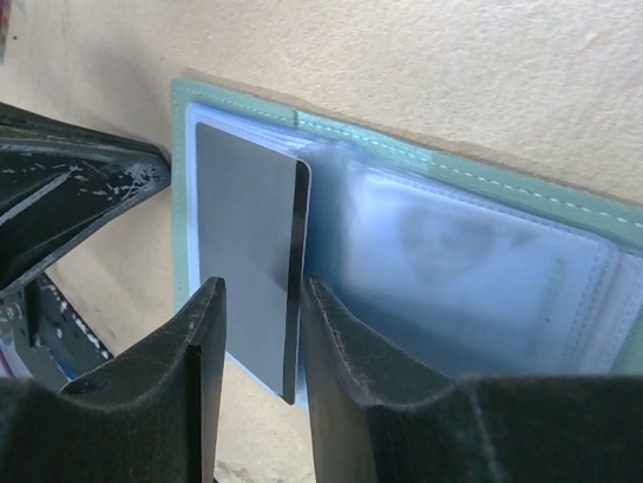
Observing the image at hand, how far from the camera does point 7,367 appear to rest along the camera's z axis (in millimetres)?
459

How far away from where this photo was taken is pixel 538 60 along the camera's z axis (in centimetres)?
10.6

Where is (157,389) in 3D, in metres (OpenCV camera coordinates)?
(-0.022, 0.020, 0.067)

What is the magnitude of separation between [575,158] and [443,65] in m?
0.035

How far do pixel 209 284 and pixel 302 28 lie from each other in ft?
0.242

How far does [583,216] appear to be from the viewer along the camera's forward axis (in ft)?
0.358

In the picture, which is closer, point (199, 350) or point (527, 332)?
point (199, 350)

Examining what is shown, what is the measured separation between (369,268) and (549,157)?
0.175 feet

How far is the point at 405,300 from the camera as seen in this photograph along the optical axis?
14.0 cm

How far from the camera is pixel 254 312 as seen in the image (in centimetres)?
17.9

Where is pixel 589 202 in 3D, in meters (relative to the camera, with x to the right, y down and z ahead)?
(0.053, -0.008, 0.108)

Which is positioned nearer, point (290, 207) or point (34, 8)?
point (290, 207)

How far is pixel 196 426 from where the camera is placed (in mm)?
81

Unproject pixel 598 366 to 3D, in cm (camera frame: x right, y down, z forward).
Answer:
(5.8, 2.6, 11.4)

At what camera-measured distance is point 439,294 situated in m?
0.133

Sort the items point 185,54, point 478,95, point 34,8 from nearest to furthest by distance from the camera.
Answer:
point 478,95
point 185,54
point 34,8

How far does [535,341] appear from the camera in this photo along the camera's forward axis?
12.1 cm

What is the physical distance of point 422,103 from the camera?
0.124 m

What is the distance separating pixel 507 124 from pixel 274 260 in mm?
79

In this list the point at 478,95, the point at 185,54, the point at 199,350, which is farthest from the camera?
the point at 185,54

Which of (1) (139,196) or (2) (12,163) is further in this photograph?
(1) (139,196)

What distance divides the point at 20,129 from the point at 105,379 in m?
0.127

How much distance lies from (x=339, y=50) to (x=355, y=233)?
0.049 meters
